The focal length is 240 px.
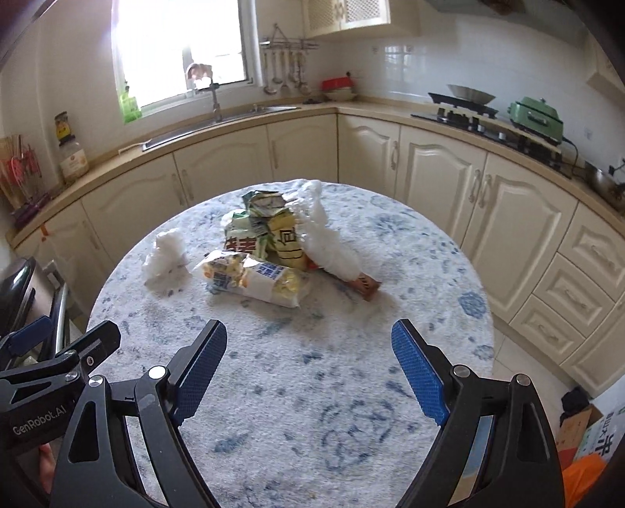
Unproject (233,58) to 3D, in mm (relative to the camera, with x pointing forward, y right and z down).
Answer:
(1184, -500, -1360)

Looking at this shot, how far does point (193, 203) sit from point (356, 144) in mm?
839

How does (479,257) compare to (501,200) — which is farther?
(479,257)

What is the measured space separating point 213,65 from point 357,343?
1775 millimetres

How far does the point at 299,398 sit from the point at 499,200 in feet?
3.028

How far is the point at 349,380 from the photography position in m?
0.184

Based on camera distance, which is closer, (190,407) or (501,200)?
(190,407)

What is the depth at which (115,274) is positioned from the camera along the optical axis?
31.2 centimetres

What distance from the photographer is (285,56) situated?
48.84 inches

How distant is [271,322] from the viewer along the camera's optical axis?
0.780 ft

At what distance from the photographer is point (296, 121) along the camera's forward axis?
1013 mm

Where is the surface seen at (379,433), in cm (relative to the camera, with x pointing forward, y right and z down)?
(14.3, 5.6, 13.6)

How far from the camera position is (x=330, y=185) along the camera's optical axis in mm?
476

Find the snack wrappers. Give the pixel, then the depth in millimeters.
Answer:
(254, 277), 243 millimeters

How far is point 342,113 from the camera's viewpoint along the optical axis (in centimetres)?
108.6

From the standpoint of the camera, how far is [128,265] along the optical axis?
1.076 ft

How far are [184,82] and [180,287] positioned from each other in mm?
1535

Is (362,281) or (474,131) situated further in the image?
(474,131)
